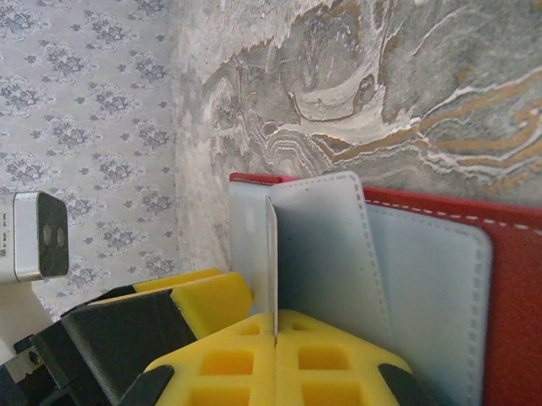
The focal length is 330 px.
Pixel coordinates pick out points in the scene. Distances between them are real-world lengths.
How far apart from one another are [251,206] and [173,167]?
0.486 m

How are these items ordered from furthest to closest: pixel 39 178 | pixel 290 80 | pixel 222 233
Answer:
pixel 39 178, pixel 222 233, pixel 290 80

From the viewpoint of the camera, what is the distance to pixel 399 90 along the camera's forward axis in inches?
2.80

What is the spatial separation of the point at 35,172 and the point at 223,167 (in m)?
0.449

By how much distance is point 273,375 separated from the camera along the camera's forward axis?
61 millimetres

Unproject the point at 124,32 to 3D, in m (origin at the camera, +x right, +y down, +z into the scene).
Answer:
(-0.248, -0.289, 0.553)

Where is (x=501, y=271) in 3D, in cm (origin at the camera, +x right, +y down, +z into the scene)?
(3.5, 1.1, 5.1)

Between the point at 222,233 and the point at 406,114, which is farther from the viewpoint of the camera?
the point at 222,233

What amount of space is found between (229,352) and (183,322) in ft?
0.176

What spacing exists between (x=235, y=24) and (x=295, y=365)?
0.178 m

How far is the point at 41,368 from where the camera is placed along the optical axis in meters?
0.132

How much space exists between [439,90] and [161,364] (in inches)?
2.96

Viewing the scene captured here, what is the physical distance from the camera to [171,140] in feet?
1.937

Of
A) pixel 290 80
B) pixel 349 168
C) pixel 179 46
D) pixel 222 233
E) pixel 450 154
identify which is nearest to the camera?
pixel 450 154

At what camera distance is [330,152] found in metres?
0.098

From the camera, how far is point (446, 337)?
0.197 feet

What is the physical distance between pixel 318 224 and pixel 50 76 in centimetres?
59.4

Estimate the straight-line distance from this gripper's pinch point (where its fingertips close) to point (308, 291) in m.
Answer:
0.016

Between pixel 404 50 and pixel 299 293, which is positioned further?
pixel 299 293

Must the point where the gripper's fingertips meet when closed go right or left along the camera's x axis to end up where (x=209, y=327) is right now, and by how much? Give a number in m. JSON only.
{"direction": "left", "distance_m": 0.024}

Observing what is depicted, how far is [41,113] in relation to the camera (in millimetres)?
514

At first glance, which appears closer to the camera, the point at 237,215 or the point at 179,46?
the point at 237,215

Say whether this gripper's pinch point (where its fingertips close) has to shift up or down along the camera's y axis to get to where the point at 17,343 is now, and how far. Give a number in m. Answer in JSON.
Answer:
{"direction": "down", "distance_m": 0.027}

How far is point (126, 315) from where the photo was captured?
0.114m

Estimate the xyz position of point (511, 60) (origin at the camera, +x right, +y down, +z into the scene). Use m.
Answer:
(0.036, -0.022, 0.049)

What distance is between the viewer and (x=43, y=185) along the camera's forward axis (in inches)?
20.50

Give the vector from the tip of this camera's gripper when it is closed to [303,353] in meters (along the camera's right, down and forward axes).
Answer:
(0.006, -0.003, -0.022)
